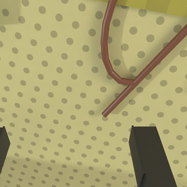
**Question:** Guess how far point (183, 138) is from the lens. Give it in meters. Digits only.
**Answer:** 0.209

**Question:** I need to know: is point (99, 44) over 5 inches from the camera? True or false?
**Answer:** True.

